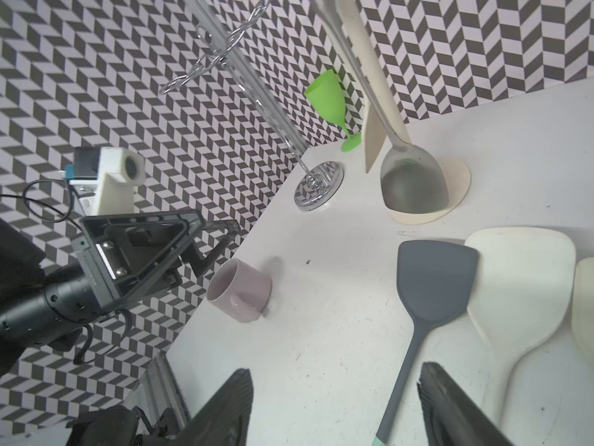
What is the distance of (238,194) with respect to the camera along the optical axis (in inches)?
31.35

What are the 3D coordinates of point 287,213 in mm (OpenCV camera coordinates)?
(-18, -21, 644)

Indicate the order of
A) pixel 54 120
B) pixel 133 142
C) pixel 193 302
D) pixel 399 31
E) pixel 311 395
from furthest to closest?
pixel 193 302 > pixel 133 142 > pixel 54 120 > pixel 399 31 > pixel 311 395

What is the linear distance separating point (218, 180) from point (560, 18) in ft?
2.448

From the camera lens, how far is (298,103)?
2.507ft

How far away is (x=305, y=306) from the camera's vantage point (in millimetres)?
412

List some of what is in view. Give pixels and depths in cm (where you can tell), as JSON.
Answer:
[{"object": "dark spatula", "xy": [436, 278], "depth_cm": 27.3}, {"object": "hanging spatula", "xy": [373, 142]}, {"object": "mug", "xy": [241, 289], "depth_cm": 46.1}]

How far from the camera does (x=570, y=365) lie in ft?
0.607

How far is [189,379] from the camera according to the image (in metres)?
0.486

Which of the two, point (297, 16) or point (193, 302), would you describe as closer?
point (297, 16)

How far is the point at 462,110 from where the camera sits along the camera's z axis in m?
0.465

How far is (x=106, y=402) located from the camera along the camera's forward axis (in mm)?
621

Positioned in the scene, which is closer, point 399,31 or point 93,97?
point 399,31

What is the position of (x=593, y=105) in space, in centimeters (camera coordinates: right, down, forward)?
(40.5, -15.1, 31.1)

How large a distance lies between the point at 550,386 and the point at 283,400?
0.949 ft

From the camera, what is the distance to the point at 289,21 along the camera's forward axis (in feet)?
1.907

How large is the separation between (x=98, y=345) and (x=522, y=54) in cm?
98.2

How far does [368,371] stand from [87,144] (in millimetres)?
694
